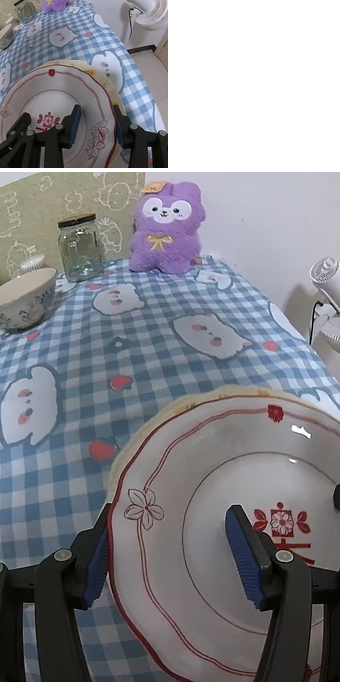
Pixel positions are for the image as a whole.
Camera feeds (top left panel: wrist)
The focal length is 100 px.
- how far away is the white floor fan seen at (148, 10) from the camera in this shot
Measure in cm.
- Close to 33.9 centimetres.
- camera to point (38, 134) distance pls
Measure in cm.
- 7.2 centimetres, roughly.
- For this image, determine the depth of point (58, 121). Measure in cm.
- Point (58, 121) sits about 12.7 centimetres away.
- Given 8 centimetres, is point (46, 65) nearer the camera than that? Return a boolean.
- false
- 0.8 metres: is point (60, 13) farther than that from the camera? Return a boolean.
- false
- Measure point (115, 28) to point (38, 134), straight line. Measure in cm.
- Estimated: 83.1 centimetres.
